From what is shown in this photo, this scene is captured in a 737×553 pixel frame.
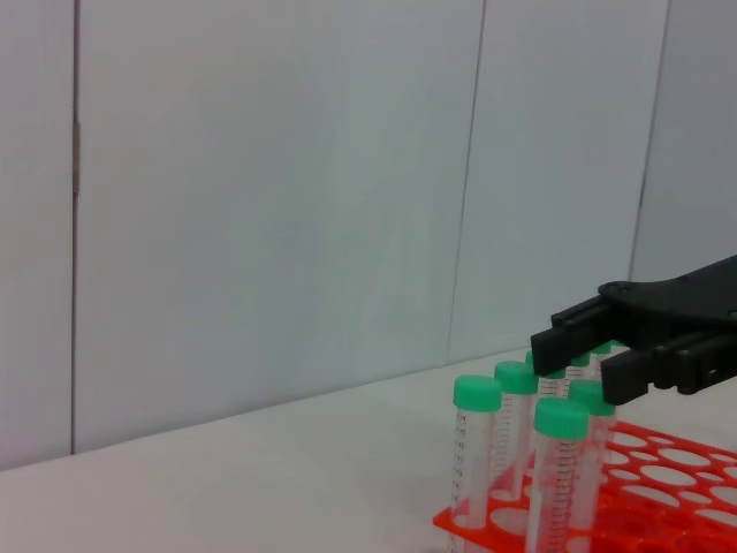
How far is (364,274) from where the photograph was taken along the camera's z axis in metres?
0.62

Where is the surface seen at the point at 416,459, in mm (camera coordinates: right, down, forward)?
(40, 130, 510)

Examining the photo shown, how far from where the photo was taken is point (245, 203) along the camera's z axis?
52.7 centimetres

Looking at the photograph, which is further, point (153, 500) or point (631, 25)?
point (631, 25)

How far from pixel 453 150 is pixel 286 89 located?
0.664ft

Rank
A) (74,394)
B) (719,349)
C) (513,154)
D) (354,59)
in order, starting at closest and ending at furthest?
(719,349) → (74,394) → (354,59) → (513,154)

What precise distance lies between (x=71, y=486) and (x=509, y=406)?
10.64 inches

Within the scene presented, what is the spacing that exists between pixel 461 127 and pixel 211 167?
273 mm

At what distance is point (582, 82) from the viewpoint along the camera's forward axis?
795 mm

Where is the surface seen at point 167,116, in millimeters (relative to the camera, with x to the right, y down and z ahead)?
(-129, -109, 473)

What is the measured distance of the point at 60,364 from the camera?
0.46 meters

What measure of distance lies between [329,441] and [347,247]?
0.17m

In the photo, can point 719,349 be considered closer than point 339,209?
Yes

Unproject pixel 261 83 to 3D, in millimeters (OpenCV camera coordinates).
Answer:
(-72, -144, 515)

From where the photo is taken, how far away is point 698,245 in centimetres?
91.3

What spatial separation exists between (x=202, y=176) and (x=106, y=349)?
13.6 centimetres

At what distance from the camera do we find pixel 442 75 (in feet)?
2.10

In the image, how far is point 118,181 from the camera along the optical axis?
45.9cm

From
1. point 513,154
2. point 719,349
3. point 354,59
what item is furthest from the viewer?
point 513,154

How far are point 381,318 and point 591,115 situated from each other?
1.236 feet

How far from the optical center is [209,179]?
1.647 feet

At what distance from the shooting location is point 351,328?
2.064ft

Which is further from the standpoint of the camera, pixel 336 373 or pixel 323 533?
pixel 336 373
